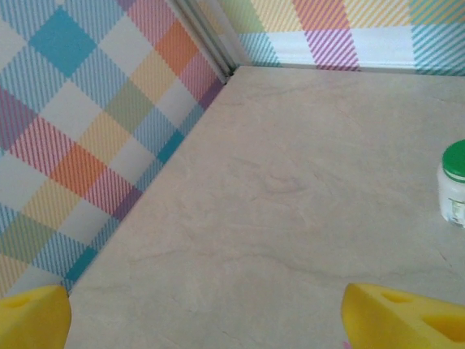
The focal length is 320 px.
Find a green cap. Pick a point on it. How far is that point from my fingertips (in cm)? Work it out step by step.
Where the fingertips would meet: at (206, 301), depth ≈ 9.3 cm
Green cap: at (456, 159), depth ≈ 28.7 cm
Ahead = object depth - fingertip depth = 28.7 - 9.3 = 19.4 cm
Right of the fingertips ≈ 23.0 cm
Down from the fingertips ≈ -5.5 cm
Distance = √(ahead² + right² + down²) = √(19.4² + 23.0² + (-5.5)²) = 30.6 cm
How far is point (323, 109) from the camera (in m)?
0.545
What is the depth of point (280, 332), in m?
0.393
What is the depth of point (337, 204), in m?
0.440
